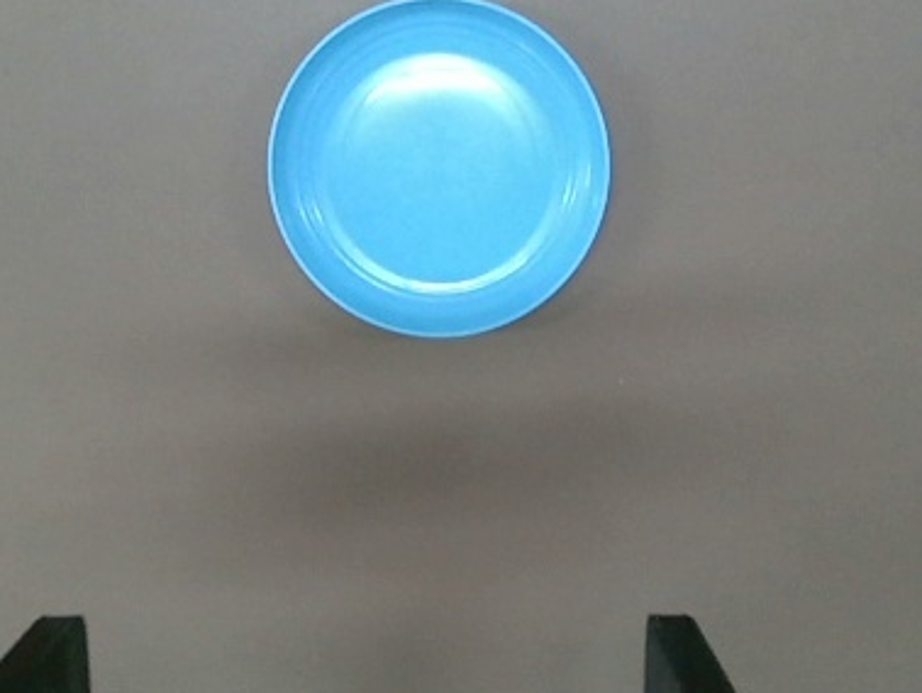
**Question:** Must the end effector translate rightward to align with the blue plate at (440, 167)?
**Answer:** Yep

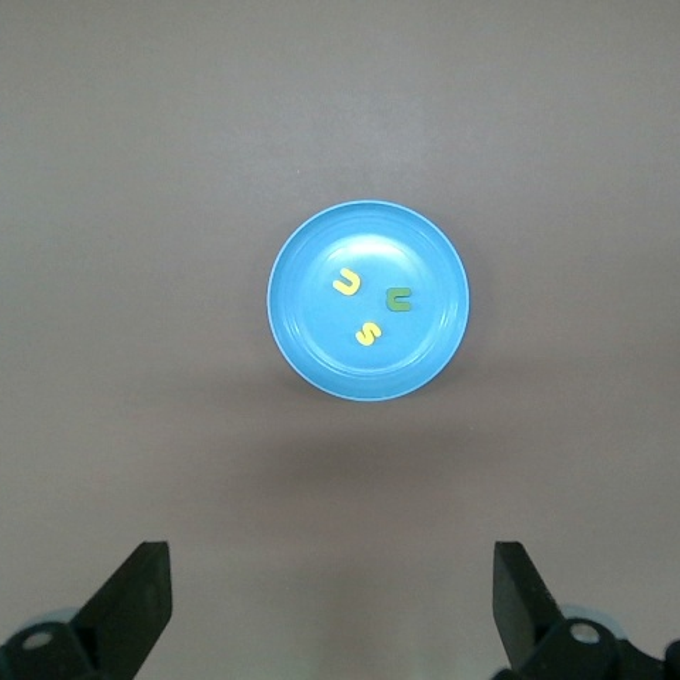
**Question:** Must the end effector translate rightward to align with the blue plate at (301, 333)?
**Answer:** Nope

